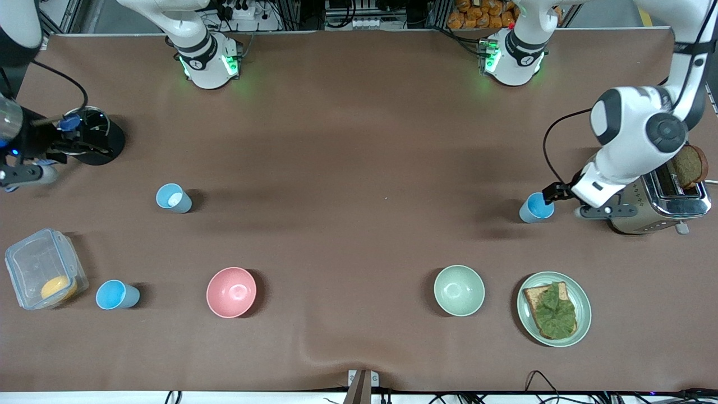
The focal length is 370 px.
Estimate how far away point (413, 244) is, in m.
1.077
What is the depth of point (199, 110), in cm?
125.1
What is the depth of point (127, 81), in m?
1.299
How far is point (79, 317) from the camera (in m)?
1.025
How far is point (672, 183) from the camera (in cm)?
95.6
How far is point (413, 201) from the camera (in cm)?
111.8
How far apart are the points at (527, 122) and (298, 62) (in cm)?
80.3
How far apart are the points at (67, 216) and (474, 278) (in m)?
1.223
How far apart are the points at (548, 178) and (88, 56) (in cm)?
164.8
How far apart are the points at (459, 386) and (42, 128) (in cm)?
102.4
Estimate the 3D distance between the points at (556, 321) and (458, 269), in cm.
27.8
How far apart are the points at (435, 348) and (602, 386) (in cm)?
42.5
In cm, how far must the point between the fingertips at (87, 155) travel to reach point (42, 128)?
14.2
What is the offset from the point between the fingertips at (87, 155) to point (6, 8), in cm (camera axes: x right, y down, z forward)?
11.4, -13.6, -28.3
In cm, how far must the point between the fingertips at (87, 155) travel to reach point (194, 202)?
43.5
